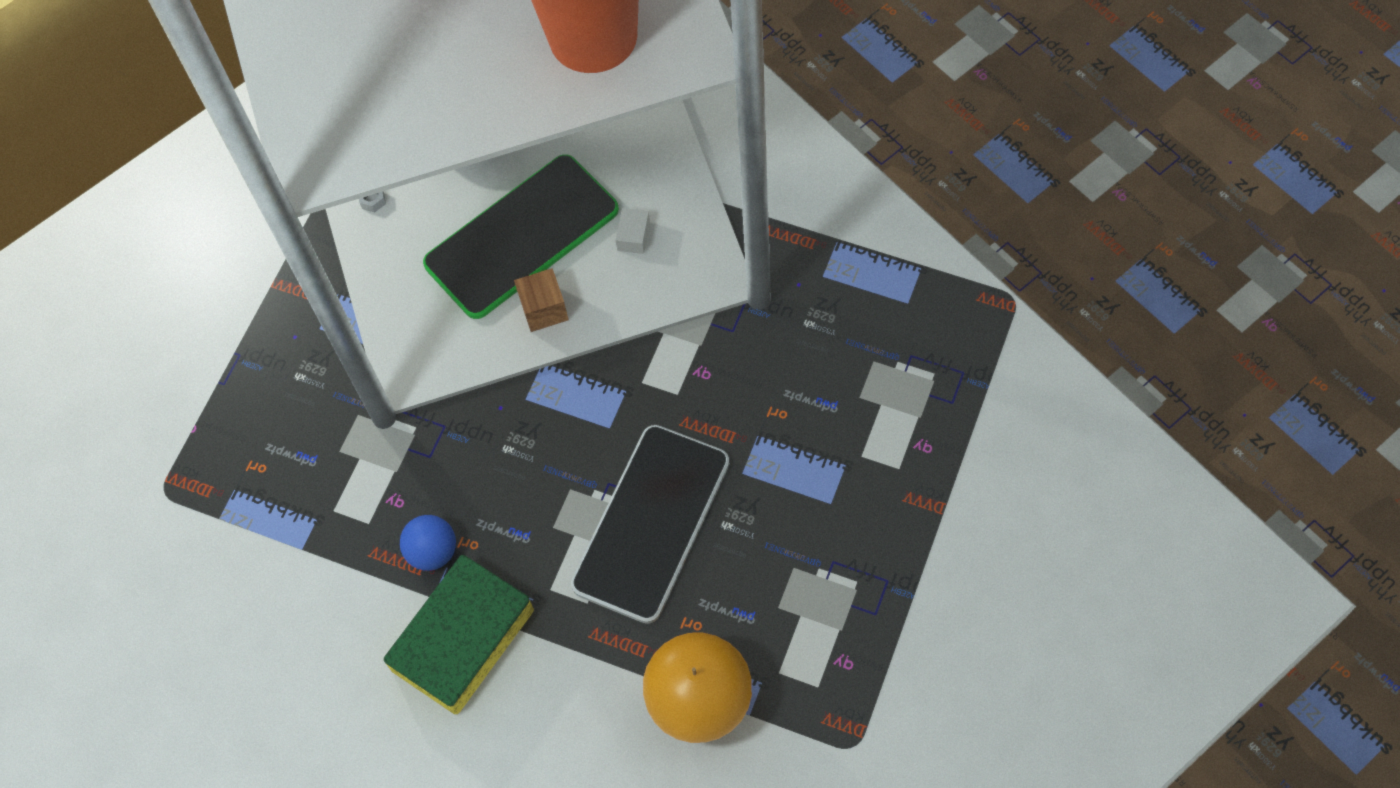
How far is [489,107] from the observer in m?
1.106

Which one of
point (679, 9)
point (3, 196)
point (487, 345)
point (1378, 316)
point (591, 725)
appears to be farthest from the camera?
point (1378, 316)

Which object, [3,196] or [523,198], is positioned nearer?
[523,198]

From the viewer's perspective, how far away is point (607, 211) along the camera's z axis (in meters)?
1.400

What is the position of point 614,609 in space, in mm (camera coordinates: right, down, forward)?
(-61, 153, 1270)

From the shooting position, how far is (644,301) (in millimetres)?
1374

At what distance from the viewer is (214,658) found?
127.7 centimetres

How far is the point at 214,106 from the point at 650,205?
504 millimetres

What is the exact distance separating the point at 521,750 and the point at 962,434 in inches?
15.46

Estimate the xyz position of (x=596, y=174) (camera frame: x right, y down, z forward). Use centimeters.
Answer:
(-8.2, -17.5, 142.4)

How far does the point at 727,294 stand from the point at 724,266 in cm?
2.5

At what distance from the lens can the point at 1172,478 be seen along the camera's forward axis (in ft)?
4.258

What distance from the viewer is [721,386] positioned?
4.417 ft

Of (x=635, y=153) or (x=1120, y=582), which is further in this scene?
(x=635, y=153)

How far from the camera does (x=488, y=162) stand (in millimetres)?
1434

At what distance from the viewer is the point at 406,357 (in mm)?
1364

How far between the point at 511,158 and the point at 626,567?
362 mm
